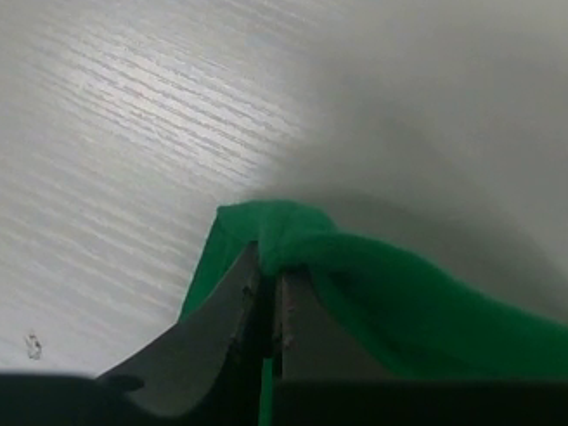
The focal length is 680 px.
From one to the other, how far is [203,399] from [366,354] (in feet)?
0.09

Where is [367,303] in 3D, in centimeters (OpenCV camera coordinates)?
(2.3, 2.4, 18.4)

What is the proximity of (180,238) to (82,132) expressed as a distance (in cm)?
4.1

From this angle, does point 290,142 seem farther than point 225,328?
Yes

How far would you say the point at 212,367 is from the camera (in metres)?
0.08

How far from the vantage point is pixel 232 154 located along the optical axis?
0.630 feet

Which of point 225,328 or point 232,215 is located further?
point 232,215

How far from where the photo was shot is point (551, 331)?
187 millimetres

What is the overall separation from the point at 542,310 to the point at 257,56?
0.11 m

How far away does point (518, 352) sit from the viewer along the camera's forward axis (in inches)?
7.42

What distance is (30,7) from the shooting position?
19.1cm

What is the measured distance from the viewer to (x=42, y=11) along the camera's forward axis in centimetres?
19.1

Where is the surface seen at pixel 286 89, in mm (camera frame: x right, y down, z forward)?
(1, -35, 188)

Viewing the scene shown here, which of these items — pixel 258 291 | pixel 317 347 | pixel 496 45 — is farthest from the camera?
pixel 496 45

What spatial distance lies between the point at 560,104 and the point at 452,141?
31 mm

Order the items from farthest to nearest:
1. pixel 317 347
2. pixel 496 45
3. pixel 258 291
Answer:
pixel 496 45 > pixel 258 291 > pixel 317 347

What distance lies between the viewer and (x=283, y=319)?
0.330 feet

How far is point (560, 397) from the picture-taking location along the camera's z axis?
0.03 m

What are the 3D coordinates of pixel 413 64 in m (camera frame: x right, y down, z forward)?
(0.036, -0.041, 0.185)

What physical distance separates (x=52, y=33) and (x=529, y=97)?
0.13 meters

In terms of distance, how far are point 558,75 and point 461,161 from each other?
35 mm

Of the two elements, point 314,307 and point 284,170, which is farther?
point 284,170

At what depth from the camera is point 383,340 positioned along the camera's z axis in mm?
190
